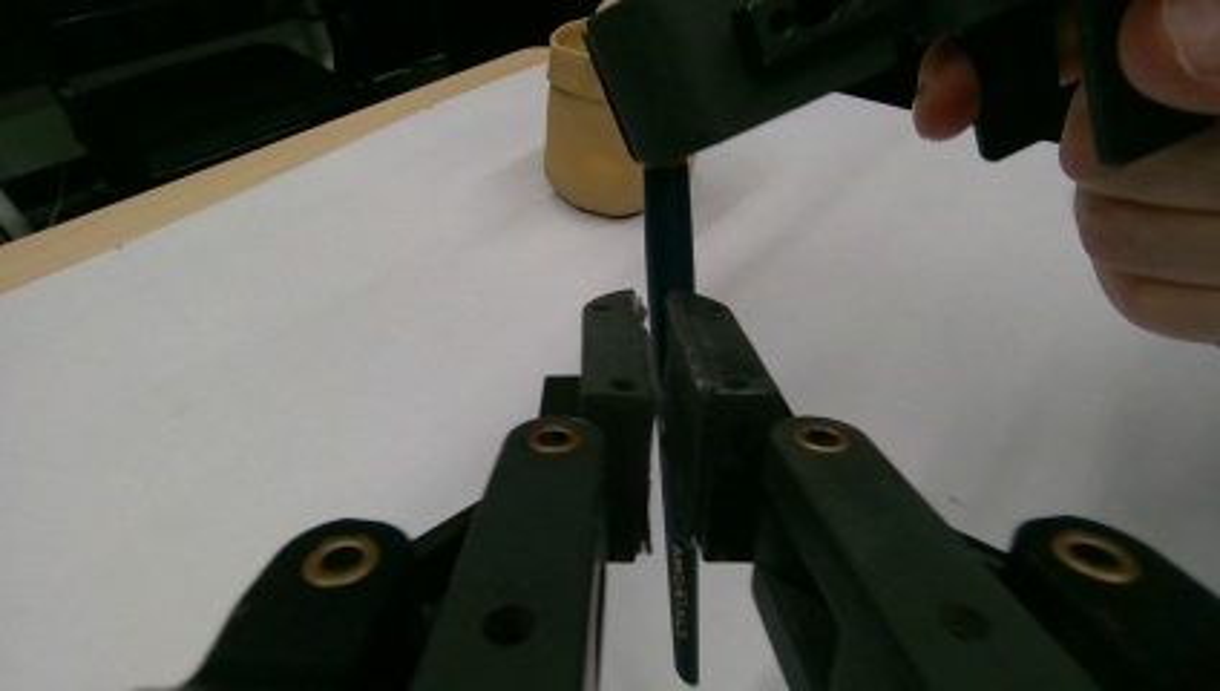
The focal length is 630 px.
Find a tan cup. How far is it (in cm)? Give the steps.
Position in the image: (594, 177)
Endpoints: (550, 54), (609, 213)
Apparent span = √((609 − 550)² + (213 − 54)²) = 170 px
True span ≈ 7.8 cm
Depth = focal length × true span ÷ apparent span = 630 × 7.8 ÷ 170 = 28.9 cm
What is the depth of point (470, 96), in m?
0.44
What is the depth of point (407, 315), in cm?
27.2
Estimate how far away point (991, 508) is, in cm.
19.5
